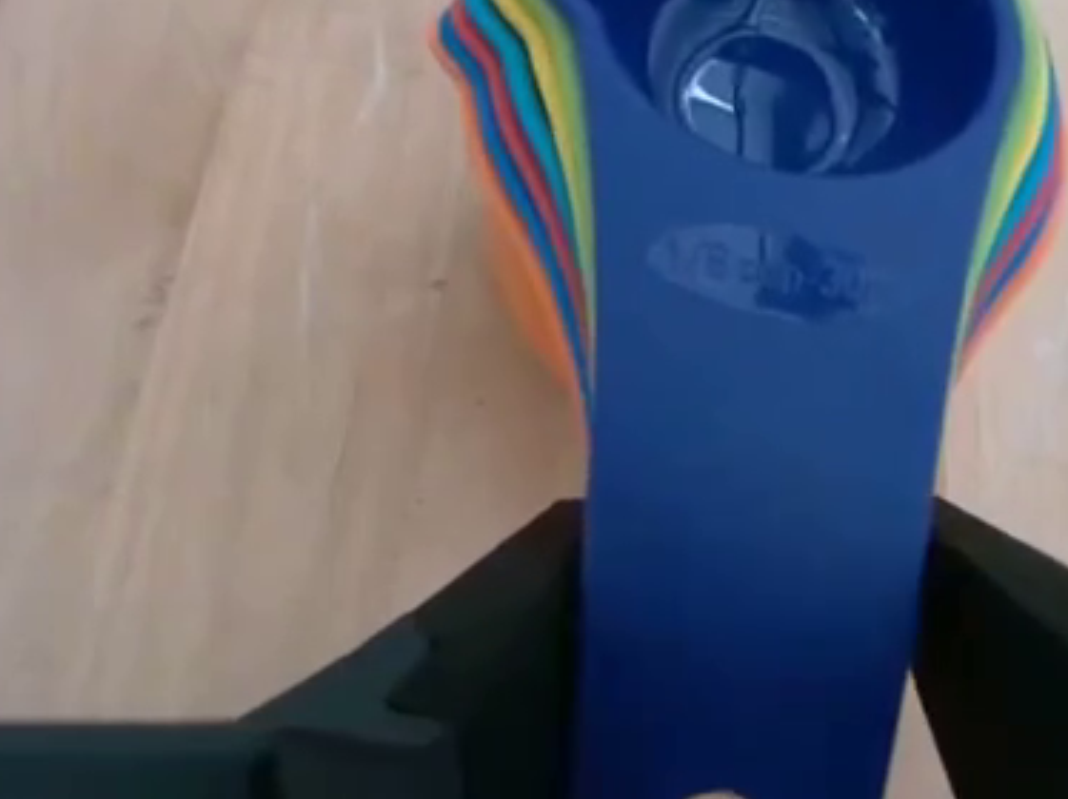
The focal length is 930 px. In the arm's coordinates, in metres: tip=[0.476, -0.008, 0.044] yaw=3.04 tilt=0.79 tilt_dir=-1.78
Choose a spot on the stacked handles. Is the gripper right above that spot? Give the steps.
Stacked handles: pixel (761, 543)
Where the gripper would land: (735, 534)
Error right in the picture: about -0.002 m
Error up in the picture: about -0.007 m
Picture right, in the arm's axes = (cos(yaw), sin(yaw)) = (cos(3.04), sin(3.04)) = (-0.995, 0.101)
Picture up, in the arm's axes = (-sin(yaw), cos(yaw)) = (-0.101, -0.995)
Move = error right * picture right + error up * picture up = -0.002 * (-0.995, 0.101) + (-0.007) * (-0.101, -0.995) = (0.003, 0.007) m
New position = tip + move = (0.476, -0.008) + (0.003, 0.007) = (0.479, -0.001) m
Distance to move = sqrt(0.003^2 + 0.007^2) = 0.008 m
Lined up (within 0.02 m)? 0.008 < 0.02, so yes
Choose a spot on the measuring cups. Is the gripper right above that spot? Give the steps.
Measuring cups: pixel (772, 115)
Where the gripper would land: (735, 534)
Error right in the picture: about 0.002 m
Error up in the picture: about 0.043 m
Picture right, in the arm's axes = (cos(yaw), sin(yaw)) = (cos(3.04), sin(3.04)) = (-0.995, 0.101)
Picture up, in the arm's axes = (-sin(yaw), cos(yaw)) = (-0.101, -0.995)
Move = error right * picture right + error up * picture up = 0.002 * (-0.995, 0.101) + 0.043 * (-0.101, -0.995) = (-0.006, -0.043) m
New position = tip + move = (0.476, -0.008) + (-0.006, -0.043) = (0.470, -0.051) m
Distance to move = sqrt((-0.006)^2 + (-0.043)^2) = 0.043 m
Lined up (within 0.02 m)? 0.043 >= 0.02, so no
